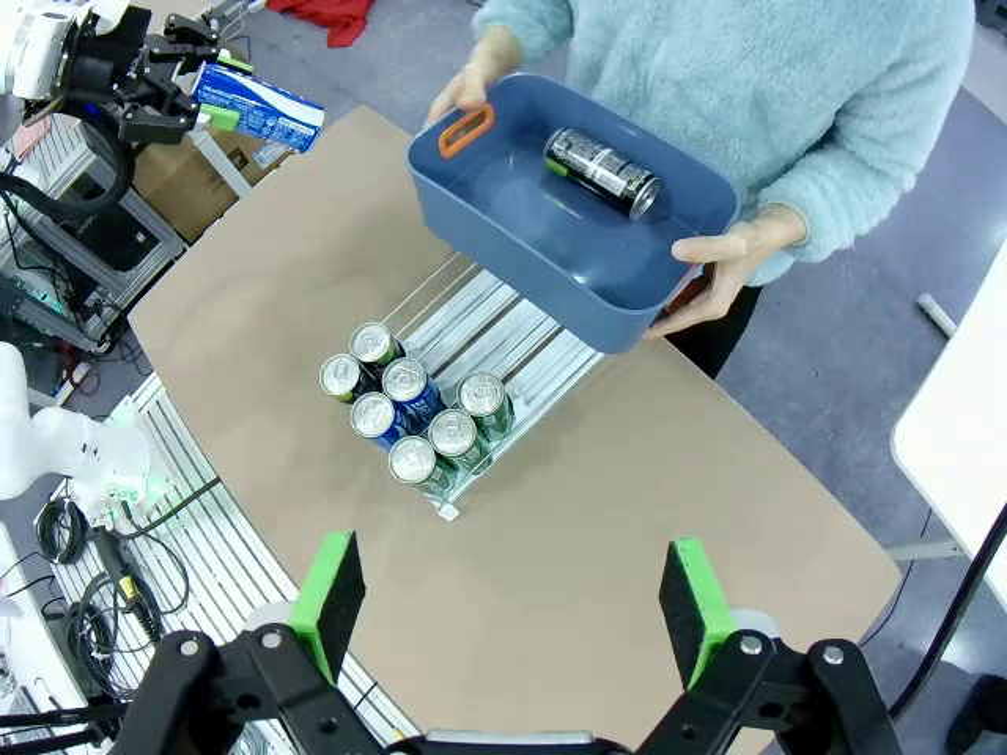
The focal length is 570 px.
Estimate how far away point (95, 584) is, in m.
0.851
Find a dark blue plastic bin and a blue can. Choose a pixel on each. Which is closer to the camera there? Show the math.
Dark blue plastic bin: at (600, 271), depth ≈ 56.0 cm
Blue can: at (406, 384), depth ≈ 62.3 cm
Comparison: 56.0 < 62.3
Answer: dark blue plastic bin
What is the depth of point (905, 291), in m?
1.668
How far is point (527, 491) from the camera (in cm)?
71.7
